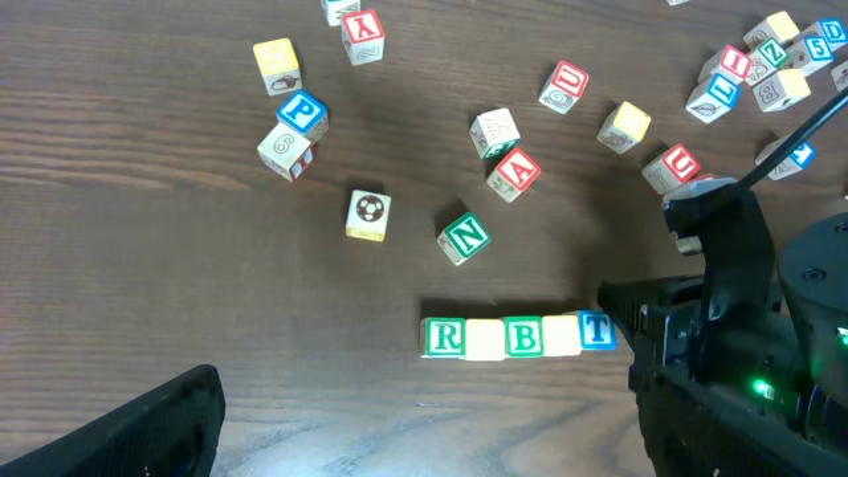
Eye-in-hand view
Q1. If rows were numbered upward starting from the bottom edge, which of the pale block at [484, 330] or the blue-bordered cube at [301, 113] would be in a higher-numbered row?
A1. the blue-bordered cube

Q2. If the picture were flipped upside down, would the blue-bordered cube at [301, 113] be above the pale block at [484, 330]?
A2. no

Q3. Should I tell a person facing the camera to turn to their left from the pale block at [484, 330] to find the blue-bordered cube at [301, 113]?
A3. no

Q4. Which word wrongly describes where the blue-bordered cube at [301, 113] is relative to the pale block at [484, 330], right or left?
A4. right

